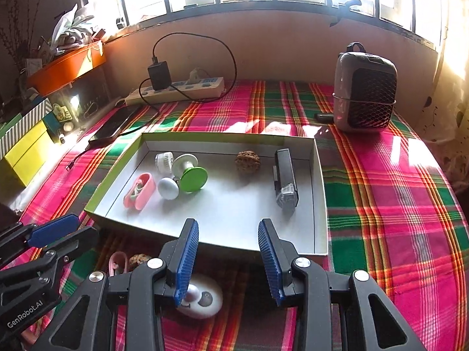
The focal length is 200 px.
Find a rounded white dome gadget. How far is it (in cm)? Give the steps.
Pixel: (166, 187)
Edge pixels: (168, 177), (168, 199)
Apparent size = 199 - 177 = 22 px
Physical size ~ 2.5 cm
Depth = focal length * physical size / apparent size = 200 * 2.5 / 22 = 22.7 cm
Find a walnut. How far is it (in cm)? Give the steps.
Pixel: (246, 160)
Edge pixels: (235, 161), (260, 161)
Apparent size = 260 - 235 = 25 px
Physical size ~ 2.9 cm
Depth = focal length * physical size / apparent size = 200 * 2.9 / 25 = 23.2 cm
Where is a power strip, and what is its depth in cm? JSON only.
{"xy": [212, 86], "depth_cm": 41.4}
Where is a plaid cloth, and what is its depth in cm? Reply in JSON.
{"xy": [374, 222], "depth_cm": 16.8}
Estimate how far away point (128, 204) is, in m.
0.216
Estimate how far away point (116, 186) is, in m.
0.233
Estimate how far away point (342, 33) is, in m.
0.346
